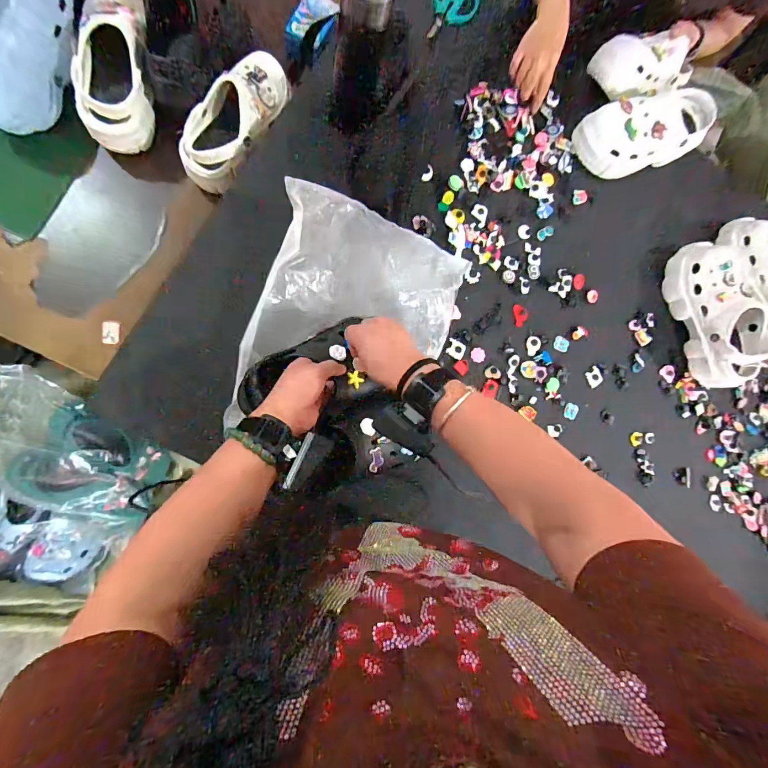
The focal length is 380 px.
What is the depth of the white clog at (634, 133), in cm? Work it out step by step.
Endpoints: (571, 152), (716, 109)
Actual size ≈ 27.6 cm
Apparent size = sqrt((716 - 571)^2 + (152 - 109)^2) = 151 px
Depth = focal length * actual size / apparent size = 380 * 27.6 / 151 = 69.5 cm
